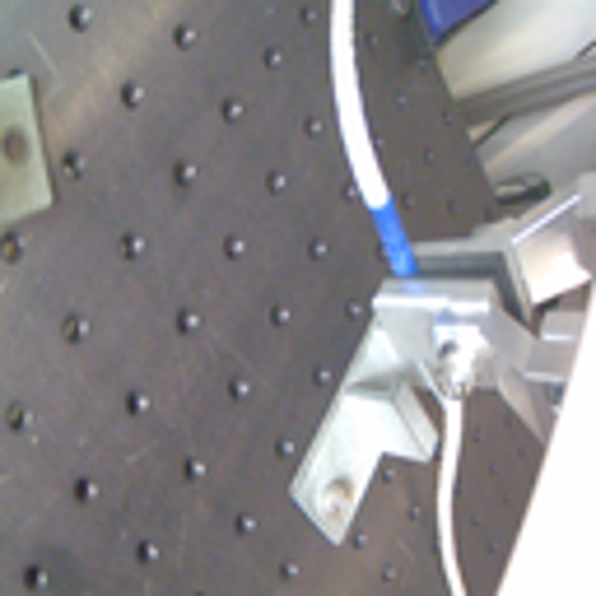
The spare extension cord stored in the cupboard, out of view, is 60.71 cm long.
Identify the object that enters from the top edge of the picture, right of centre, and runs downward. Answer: It is a white cable with a blue section at its lower end.
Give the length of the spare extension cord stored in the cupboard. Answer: The spare extension cord is 60.71 cm long.
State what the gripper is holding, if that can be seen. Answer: No gripper can be clearly made out in the photo, so it isn't possible to tell whether it is holding anything.
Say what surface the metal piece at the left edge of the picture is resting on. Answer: The metal piece is on a dark board or tabletop covered in a grid of holes.
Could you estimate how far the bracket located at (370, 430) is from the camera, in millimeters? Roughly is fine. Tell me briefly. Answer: Roughly 183 millimeters.
